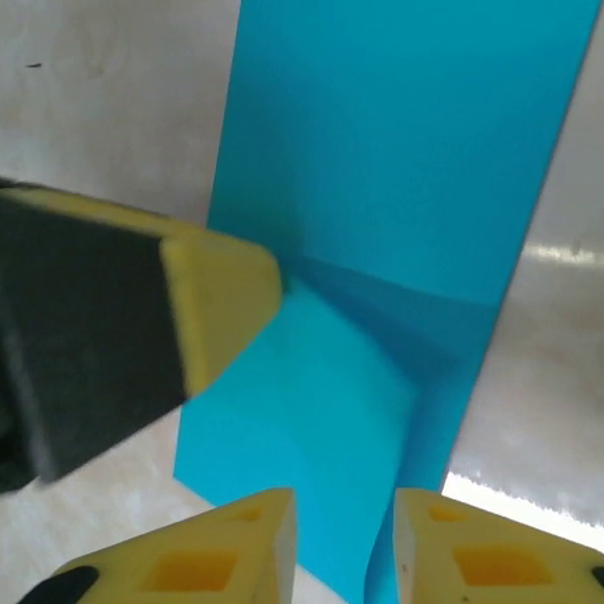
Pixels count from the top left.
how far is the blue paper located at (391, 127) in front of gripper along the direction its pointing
6.8 cm
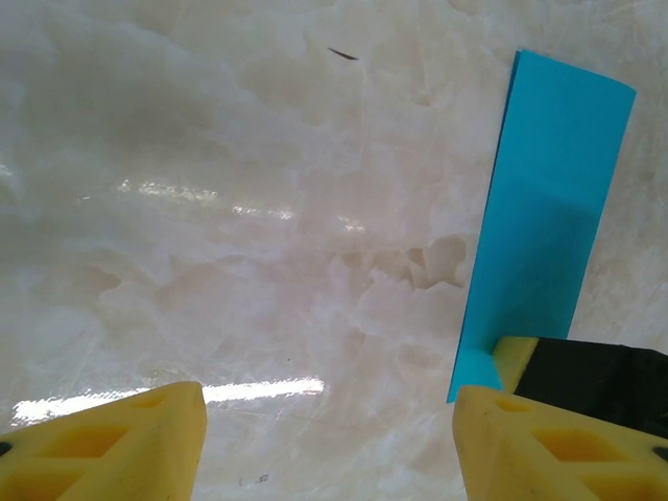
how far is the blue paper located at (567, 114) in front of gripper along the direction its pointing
18.0 cm
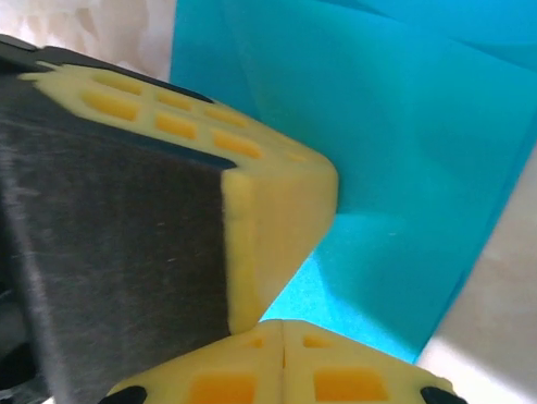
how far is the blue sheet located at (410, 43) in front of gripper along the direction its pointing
2.0 cm
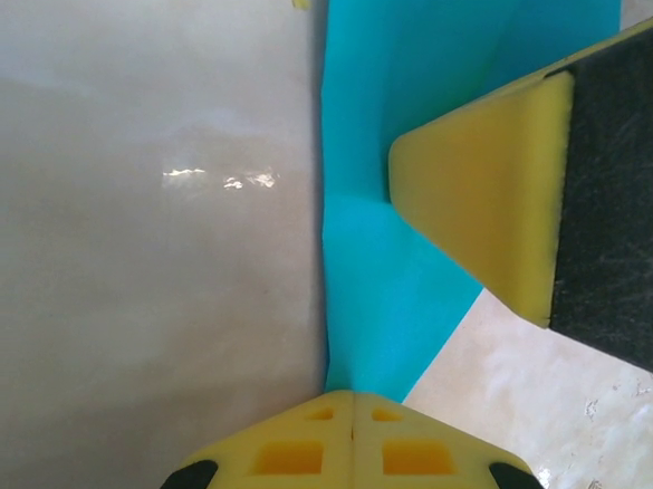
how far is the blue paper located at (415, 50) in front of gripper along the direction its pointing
2.7 cm
